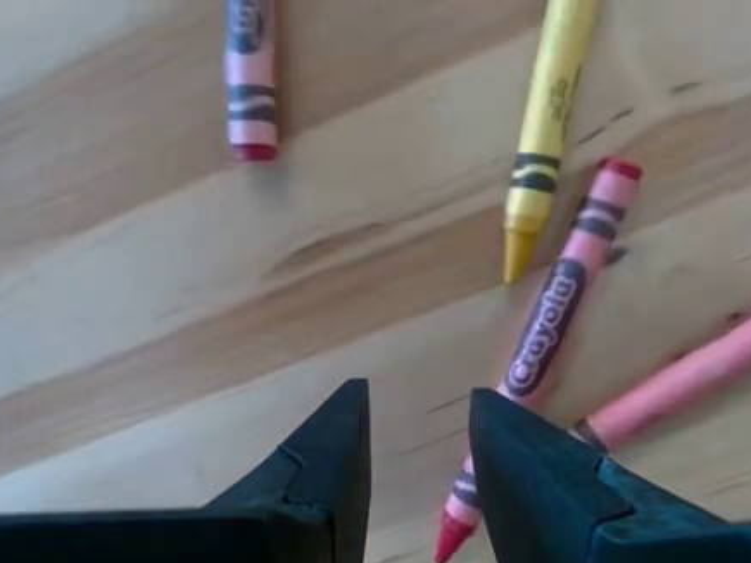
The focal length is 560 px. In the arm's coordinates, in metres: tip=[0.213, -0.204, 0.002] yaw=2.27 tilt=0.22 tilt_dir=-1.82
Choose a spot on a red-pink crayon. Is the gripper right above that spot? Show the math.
Red-pink crayon: pixel (527, 382)
Where the gripper would land: (437, 388)
Gap right in the image ≈ 0.019 m
Gap up in the image ≈ 0.004 m
Image right, in the arm's axes = (cos(yaw), sin(yaw)) = (cos(2.27), sin(2.27)) = (-0.644, 0.765)
Image up, in the arm's axes = (-sin(yaw), cos(yaw)) = (-0.765, -0.644)
Move = gap right × image right + gap up × image up = 0.019 × (-0.644, 0.765) + 0.004 × (-0.765, -0.644) = (-0.015, 0.012) m
New position = tip + move = (0.213, -0.204) + (-0.015, 0.012) = (0.198, -0.192) m
Distance to move = √((-0.015)² + 0.012²) = 0.019 m
Lined up (within 0.02 m)? 0.019 < 0.02, so yes
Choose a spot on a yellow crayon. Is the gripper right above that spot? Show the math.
Yellow crayon: pixel (541, 161)
Where the gripper would land: (437, 388)
Gap right in the image ≈ 0.019 m
Gap up in the image ≈ 0.046 m
Image right, in the arm's axes = (cos(yaw), sin(yaw)) = (cos(2.27), sin(2.27)) = (-0.644, 0.765)
Image up, in the arm's axes = (-sin(yaw), cos(yaw)) = (-0.765, -0.644)
Move = gap right × image right + gap up × image up = 0.019 × (-0.644, 0.765) + 0.046 × (-0.765, -0.644) = (-0.047, -0.015) m
New position = tip + move = (0.213, -0.204) + (-0.047, -0.015) = (0.166, -0.219) m
Distance to move = √((-0.047)² + (-0.015)²) = 0.049 m
Lined up (within 0.02 m)? 0.049 ≥ 0.02, so no
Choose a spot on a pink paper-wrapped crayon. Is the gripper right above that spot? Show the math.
Pink paper-wrapped crayon: pixel (251, 25)
Where the gripper would land: (437, 388)
Gap right in the image ≈ -0.036 m
Gap up in the image ≈ 0.072 m
Image right, in the arm's axes = (cos(yaw), sin(yaw)) = (cos(2.27), sin(2.27)) = (-0.644, 0.765)
Image up, in the arm's axes = (-sin(yaw), cos(yaw)) = (-0.765, -0.644)
Move = gap right × image right + gap up × image up = -0.036 × (-0.644, 0.765) + 0.072 × (-0.765, -0.644) = (-0.032, -0.074) m
New position = tip + move = (0.213, -0.204) + (-0.032, -0.074) = (0.181, -0.278) m
Distance to move = √((-0.032)² + (-0.074)²) = 0.081 m
Lined up (within 0.02 m)? 0.081 ≥ 0.02, so no
